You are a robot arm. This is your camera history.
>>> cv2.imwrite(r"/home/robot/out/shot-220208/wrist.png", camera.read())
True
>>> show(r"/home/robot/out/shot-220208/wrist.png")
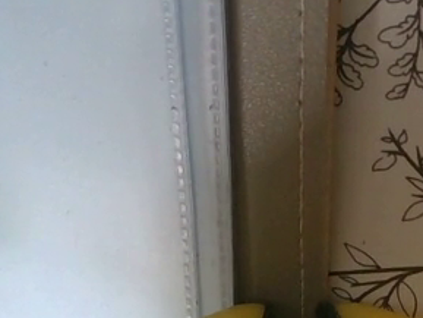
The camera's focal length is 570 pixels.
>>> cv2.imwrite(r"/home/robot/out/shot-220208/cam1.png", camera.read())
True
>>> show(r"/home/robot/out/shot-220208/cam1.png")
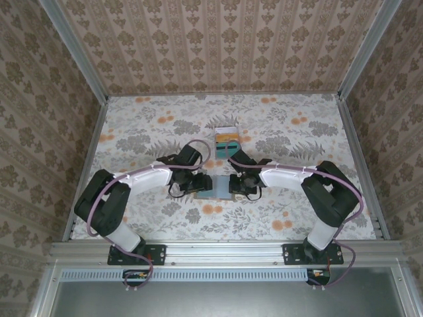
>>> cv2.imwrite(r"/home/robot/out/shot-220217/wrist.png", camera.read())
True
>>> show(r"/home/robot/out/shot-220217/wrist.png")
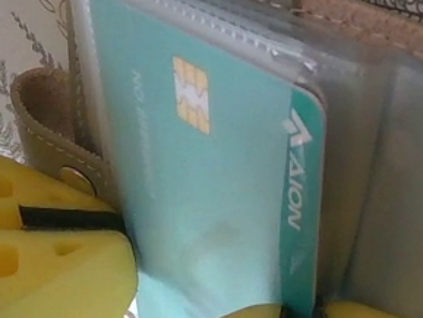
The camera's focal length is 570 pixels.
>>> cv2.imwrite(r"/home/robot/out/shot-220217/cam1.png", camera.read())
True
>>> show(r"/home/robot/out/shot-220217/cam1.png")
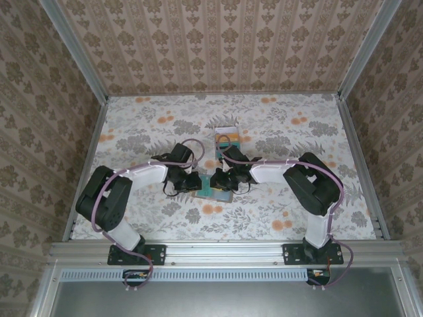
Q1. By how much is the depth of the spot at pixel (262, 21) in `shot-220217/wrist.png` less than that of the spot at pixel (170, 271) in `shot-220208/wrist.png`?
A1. 2 cm

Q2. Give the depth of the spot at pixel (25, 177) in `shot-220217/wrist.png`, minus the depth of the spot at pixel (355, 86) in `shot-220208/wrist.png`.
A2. 6 cm

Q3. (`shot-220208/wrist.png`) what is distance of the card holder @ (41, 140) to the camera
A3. about 10 cm

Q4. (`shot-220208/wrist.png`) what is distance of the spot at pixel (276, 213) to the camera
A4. about 9 cm

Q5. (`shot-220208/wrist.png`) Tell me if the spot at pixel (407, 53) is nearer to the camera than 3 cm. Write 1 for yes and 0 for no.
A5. 0

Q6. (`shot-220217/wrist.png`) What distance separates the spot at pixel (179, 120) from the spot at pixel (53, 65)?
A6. about 6 cm

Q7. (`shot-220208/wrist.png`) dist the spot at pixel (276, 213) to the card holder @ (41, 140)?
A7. about 4 cm

